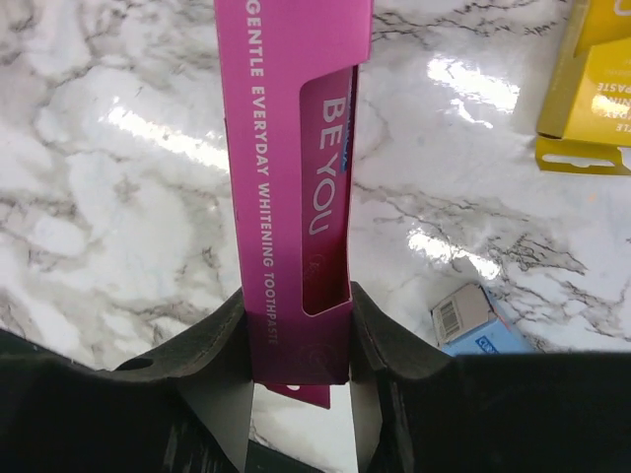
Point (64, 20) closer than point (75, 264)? Yep.
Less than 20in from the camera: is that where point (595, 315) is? Yep.
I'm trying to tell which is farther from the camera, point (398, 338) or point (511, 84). Point (511, 84).
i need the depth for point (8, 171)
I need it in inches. 9.0in.
